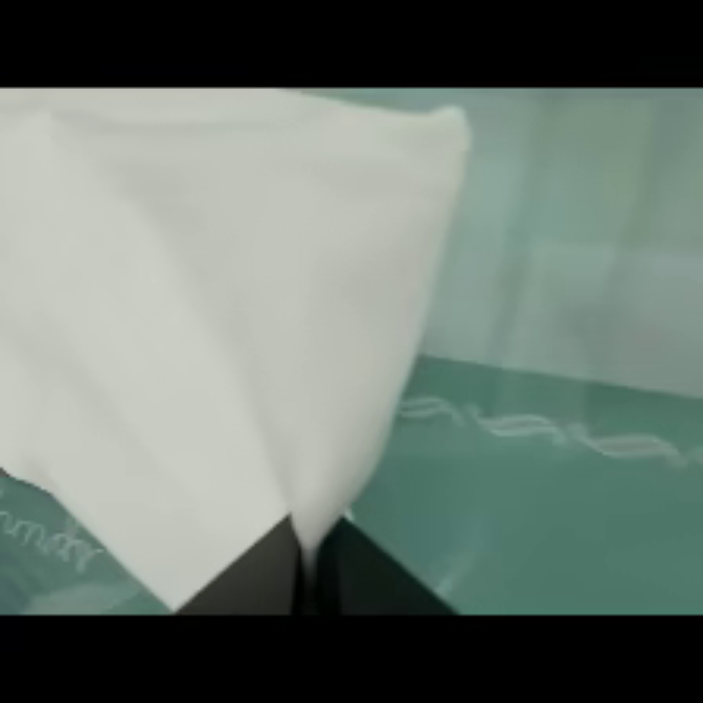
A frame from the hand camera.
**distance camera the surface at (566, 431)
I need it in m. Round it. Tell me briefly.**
I'd say 0.22 m.

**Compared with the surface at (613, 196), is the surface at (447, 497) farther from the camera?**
yep

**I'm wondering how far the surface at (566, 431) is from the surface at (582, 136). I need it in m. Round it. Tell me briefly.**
roughly 0.09 m

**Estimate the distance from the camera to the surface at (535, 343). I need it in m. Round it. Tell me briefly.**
About 0.22 m from the camera.

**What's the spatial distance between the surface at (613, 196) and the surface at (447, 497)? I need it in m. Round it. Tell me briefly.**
Somewhere around 0.12 m.

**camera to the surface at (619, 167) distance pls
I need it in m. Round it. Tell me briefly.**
Roughly 0.18 m from the viewpoint.

